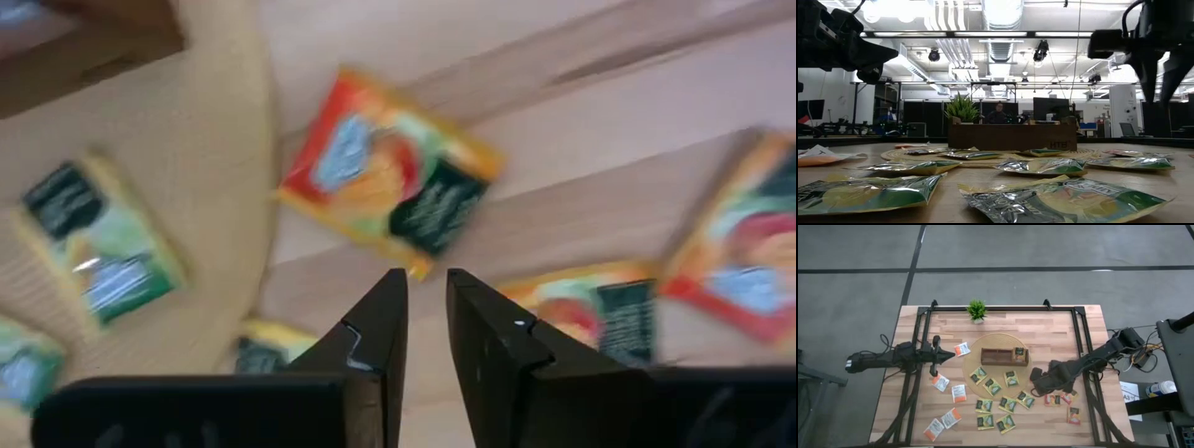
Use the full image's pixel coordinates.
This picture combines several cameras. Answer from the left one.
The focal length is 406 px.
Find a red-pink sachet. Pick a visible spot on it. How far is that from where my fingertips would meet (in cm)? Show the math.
Where the fingertips would meet: pixel (435, 290), depth ~ 10.9 cm
Red-pink sachet: pixel (389, 174), depth ~ 16.9 cm
Forward = object depth - fingertip depth = 16.9 - 10.9 = 6.0 cm
Right of the fingertips ~ -1.4 cm
Down from the fingertips ~ -3.8 cm
Distance = sqrt(forward**2 + right**2 + down**2) = sqrt(6.0**2 + (-1.4)**2 + (-3.8)**2) = 7.2 cm
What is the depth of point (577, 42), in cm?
15.2
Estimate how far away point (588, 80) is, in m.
0.15
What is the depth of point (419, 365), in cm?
19.7
